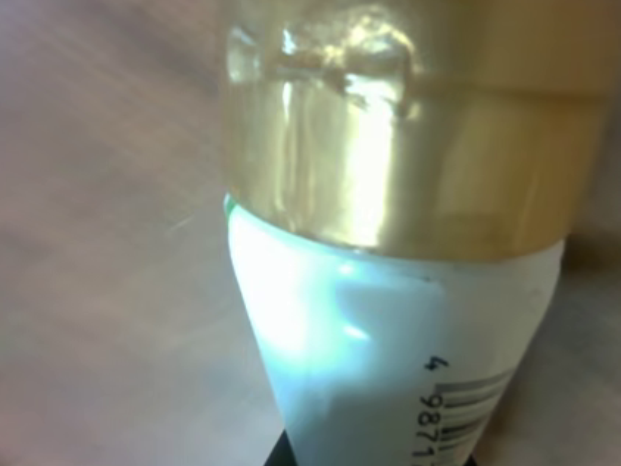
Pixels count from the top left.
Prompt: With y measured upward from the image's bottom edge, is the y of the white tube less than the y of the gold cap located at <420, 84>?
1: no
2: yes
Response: 2

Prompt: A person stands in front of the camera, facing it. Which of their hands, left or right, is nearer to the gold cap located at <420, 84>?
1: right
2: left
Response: 2

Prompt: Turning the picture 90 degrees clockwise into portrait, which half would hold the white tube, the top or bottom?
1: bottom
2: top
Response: 1

